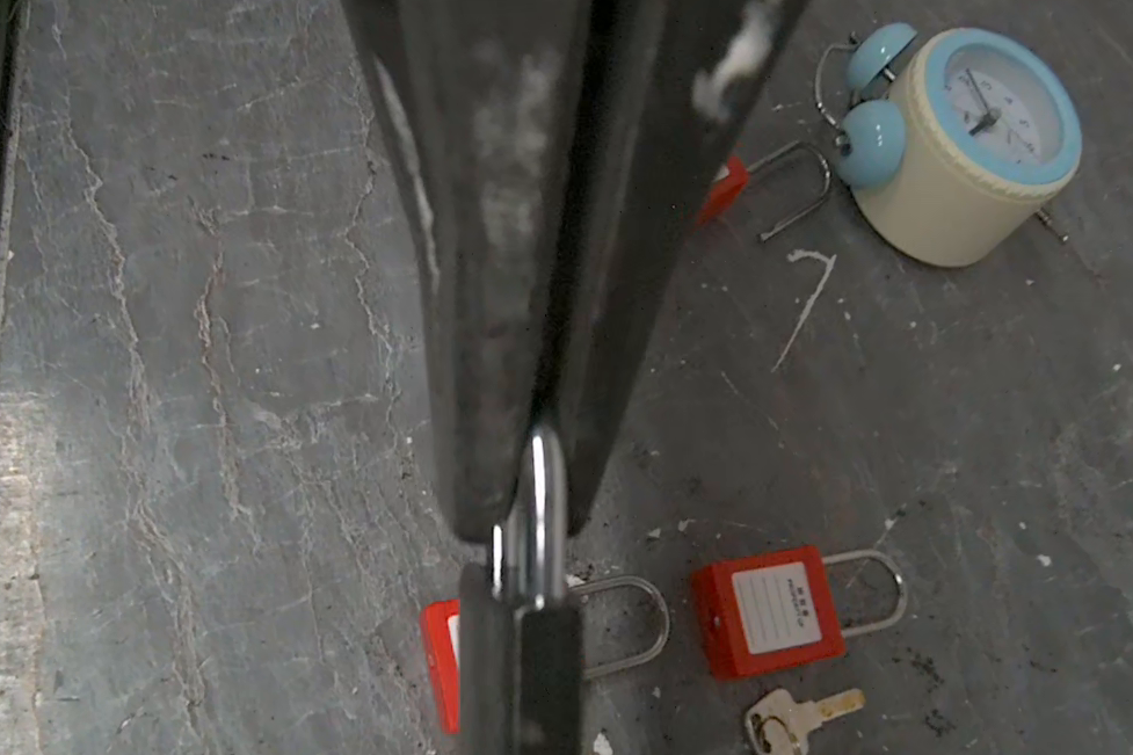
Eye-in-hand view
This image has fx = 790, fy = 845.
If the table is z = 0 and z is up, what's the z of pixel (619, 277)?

About 205 mm.

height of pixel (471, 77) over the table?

About 216 mm.

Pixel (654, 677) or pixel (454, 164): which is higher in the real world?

Pixel (454, 164).

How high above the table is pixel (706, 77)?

About 218 mm.

